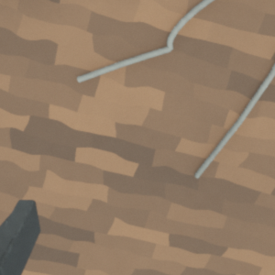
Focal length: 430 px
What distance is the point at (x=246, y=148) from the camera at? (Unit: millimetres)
Approx. 453 millimetres
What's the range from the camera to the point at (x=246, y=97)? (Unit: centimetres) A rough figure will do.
Approx. 43 centimetres
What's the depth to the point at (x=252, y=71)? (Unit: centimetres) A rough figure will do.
Approx. 41 centimetres
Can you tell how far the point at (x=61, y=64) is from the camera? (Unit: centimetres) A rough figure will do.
Approx. 43 centimetres
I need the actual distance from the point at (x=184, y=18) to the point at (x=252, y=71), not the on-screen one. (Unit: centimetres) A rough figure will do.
Approx. 9 centimetres
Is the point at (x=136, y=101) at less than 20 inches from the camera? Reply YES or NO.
YES
